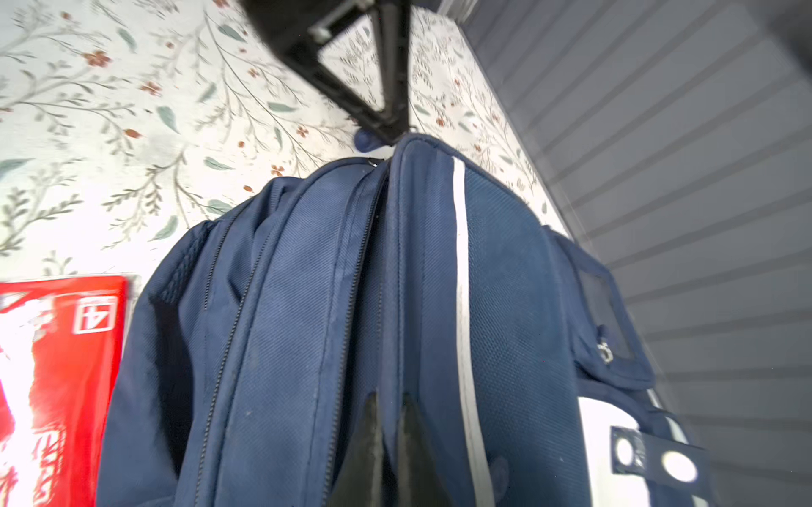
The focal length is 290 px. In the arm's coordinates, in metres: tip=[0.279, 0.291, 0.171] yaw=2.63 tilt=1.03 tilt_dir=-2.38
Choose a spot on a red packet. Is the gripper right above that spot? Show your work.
Red packet: at (60, 317)
Going straight down, the gripper lands at: (388, 409)
Error right in the picture ≈ -0.155 m
Error up in the picture ≈ 0.049 m
Picture right, in the arm's axes = (cos(yaw), sin(yaw)) = (cos(2.63), sin(2.63)) = (-0.872, 0.490)
Picture up, in the arm's axes = (-sin(yaw), cos(yaw)) = (-0.490, -0.872)
Move = error right * picture right + error up * picture up = -0.155 * (-0.872, 0.490) + 0.049 * (-0.490, -0.872) = (0.111, -0.119) m
Goal = tip + move = (0.279, 0.291) + (0.111, -0.119) = (0.390, 0.172) m
Length of the move = sqrt(0.111^2 + (-0.119)^2) = 0.163 m
Lined up (within 0.02 m)? 0.163 >= 0.02, so no
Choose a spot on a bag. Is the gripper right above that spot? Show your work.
Bag: at (390, 352)
Going straight down, the gripper lands at: (388, 409)
Error right in the picture ≈ -0.004 m
Error up in the picture ≈ 0.015 m
Picture right, in the arm's axes = (cos(yaw), sin(yaw)) = (cos(2.63), sin(2.63)) = (-0.872, 0.490)
Picture up, in the arm's axes = (-sin(yaw), cos(yaw)) = (-0.490, -0.872)
Move = error right * picture right + error up * picture up = -0.004 * (-0.872, 0.490) + 0.015 * (-0.490, -0.872) = (-0.004, -0.015) m
Goal = tip + move = (0.279, 0.291) + (-0.004, -0.015) = (0.275, 0.276) m
Length of the move = sqrt((-0.004)^2 + (-0.015)^2) = 0.016 m
Lined up (within 0.02 m)? 0.016 < 0.02, so yes
